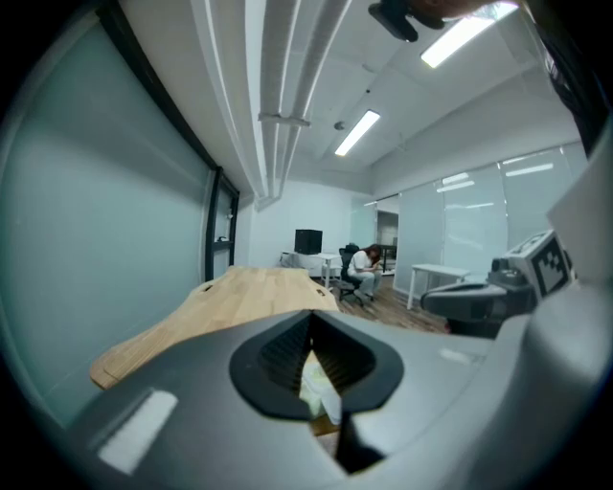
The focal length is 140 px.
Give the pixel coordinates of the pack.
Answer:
(319, 386)

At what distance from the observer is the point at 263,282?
95.4cm

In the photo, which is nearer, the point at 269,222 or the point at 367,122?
the point at 367,122

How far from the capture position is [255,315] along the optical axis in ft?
1.71

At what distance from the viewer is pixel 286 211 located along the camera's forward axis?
11.151ft

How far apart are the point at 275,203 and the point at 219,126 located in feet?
8.55

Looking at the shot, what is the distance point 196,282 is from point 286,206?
2.60m

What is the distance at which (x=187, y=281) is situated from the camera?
1.02 meters

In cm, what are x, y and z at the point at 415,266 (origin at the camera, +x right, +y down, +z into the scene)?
(177.8, 43.9, 205.1)

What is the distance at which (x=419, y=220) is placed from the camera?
2647 mm

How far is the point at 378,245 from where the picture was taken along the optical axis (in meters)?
2.42

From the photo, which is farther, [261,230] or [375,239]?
[375,239]

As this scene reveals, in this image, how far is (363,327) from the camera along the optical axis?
0.240ft

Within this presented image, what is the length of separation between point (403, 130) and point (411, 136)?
30.4cm

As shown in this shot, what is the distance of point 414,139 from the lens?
2449 millimetres

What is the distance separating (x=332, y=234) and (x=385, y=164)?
2517mm

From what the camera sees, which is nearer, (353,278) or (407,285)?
(353,278)

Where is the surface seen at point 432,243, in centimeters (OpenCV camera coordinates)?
(244.0, 6.9, 231.4)
